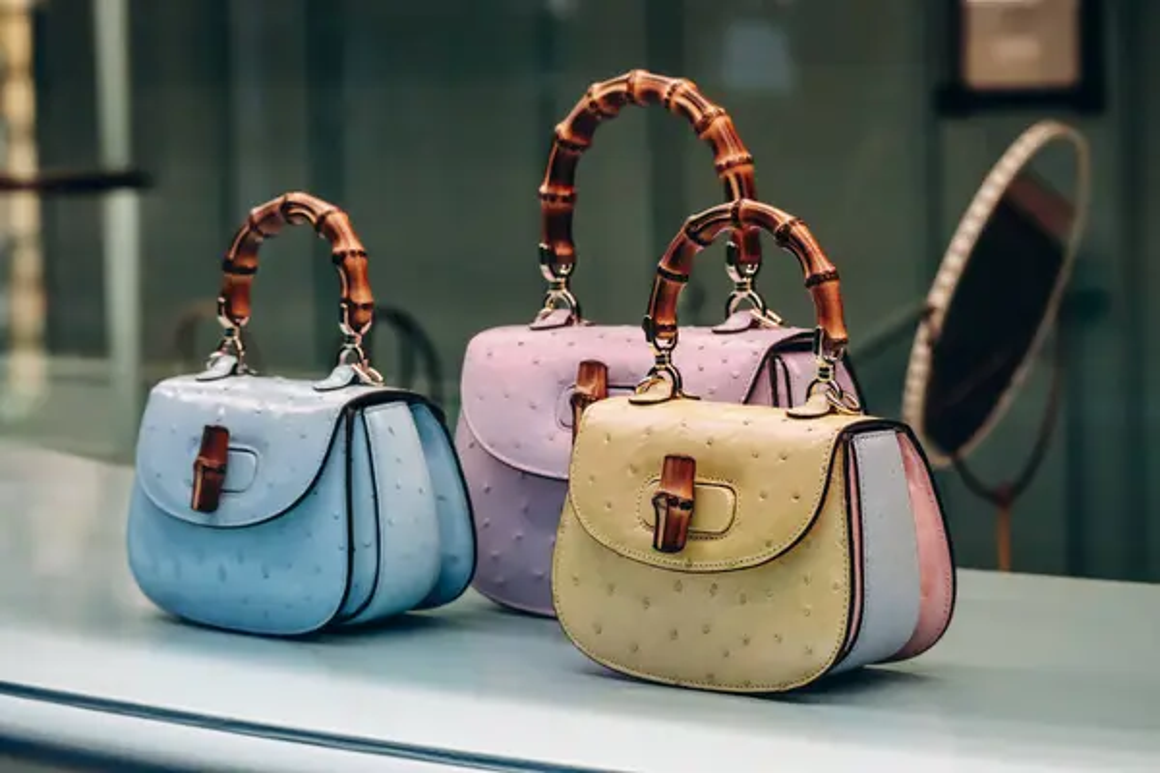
The straight-line distance between the pink handbag located at [600, 356] and the yellow handbag located at [747, 516] is 18 cm.
Along its longest axis, the pink handbag located at [600, 356] measures 25 cm.
For the light blue handbag located at [294, 476], the width is 15 cm.
